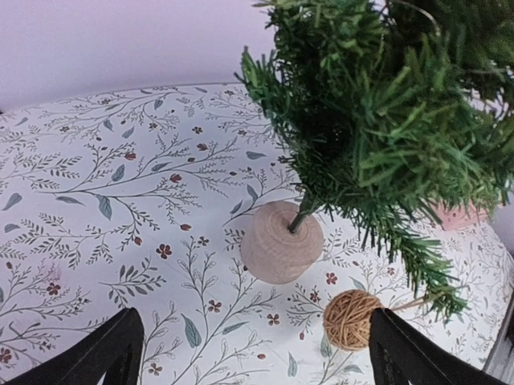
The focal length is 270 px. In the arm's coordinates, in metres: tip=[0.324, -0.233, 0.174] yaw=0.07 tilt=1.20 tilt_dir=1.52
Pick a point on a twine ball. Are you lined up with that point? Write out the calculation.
Twine ball: pixel (347, 316)
Going straight down, the gripper lands at: (201, 362)
Error right in the image ≈ 0.100 m
Error up in the image ≈ 0.030 m
Image right, in the arm's axes = (cos(yaw), sin(yaw)) = (cos(0.07), sin(0.07)) = (0.998, 0.070)
Image up, in the arm's axes = (-sin(yaw), cos(yaw)) = (-0.070, 0.998)
Move = error right · image right + error up · image up = 0.100 · (0.998, 0.070) + 0.030 · (-0.070, 0.998) = (0.098, 0.037) m
Goal = tip + move = (0.324, -0.233) + (0.098, 0.037) = (0.422, -0.196) m
Length of the move = √(0.098² + 0.037²) = 0.105 m
Lined up (within 0.02 m)? 0.105 ≥ 0.02, so no
